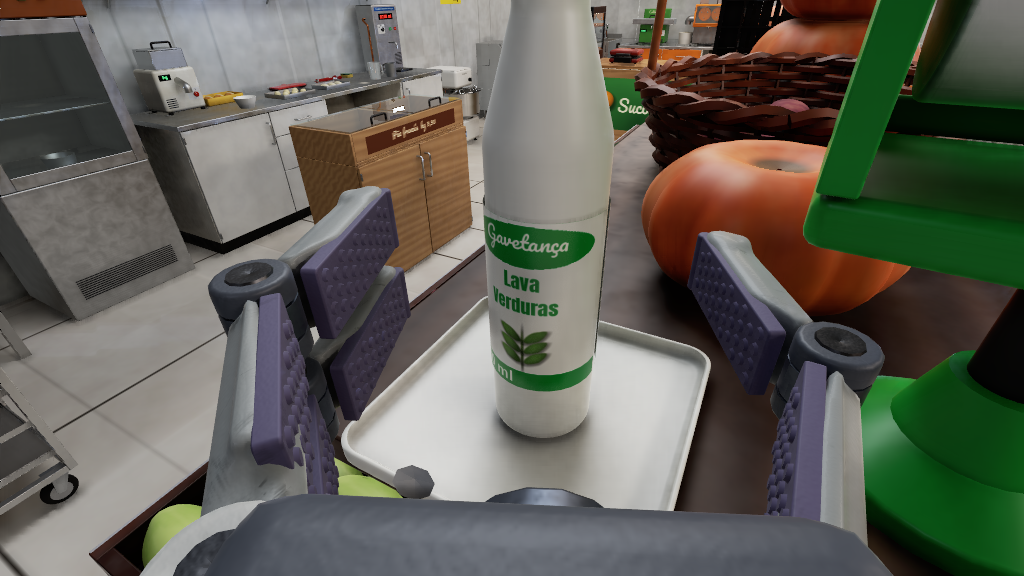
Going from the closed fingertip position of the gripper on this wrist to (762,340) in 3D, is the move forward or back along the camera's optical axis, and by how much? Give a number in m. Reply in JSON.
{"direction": "back", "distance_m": 0.035}

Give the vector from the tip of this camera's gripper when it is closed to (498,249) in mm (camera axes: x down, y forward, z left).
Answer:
(-12, 58, 15)

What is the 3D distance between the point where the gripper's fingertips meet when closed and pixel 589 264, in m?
0.06

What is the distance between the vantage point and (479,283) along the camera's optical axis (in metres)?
0.38

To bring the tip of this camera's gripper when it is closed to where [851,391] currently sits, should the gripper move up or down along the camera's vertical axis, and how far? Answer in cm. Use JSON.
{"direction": "down", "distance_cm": 2.2}

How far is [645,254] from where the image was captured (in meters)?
0.42

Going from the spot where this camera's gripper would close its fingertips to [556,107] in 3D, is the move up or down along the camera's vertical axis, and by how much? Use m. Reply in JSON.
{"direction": "up", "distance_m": 0.058}

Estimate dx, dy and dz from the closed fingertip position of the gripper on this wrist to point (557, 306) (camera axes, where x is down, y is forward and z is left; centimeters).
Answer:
(1.1, 6.2, -1.0)

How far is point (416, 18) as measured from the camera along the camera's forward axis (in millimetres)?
5054

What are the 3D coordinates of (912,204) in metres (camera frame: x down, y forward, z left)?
(-0.026, 0.144, -0.124)

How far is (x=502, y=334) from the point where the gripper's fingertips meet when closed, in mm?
85

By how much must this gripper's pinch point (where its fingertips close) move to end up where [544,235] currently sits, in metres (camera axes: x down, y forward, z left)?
(-0.017, 0.044, -0.003)

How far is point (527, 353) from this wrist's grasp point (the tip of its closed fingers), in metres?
0.08

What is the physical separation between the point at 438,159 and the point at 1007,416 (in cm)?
295.2

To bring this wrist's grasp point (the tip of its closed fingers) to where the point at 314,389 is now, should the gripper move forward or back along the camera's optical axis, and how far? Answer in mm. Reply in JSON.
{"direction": "back", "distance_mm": 30}

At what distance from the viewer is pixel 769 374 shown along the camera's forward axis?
100 mm

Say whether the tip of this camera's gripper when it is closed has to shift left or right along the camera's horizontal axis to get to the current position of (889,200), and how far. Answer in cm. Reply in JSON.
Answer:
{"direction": "right", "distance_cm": 11.0}

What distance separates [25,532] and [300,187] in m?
2.53

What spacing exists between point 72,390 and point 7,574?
2.958 feet

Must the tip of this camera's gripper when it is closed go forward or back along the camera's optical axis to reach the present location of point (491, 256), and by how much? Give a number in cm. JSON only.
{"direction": "forward", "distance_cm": 6.5}
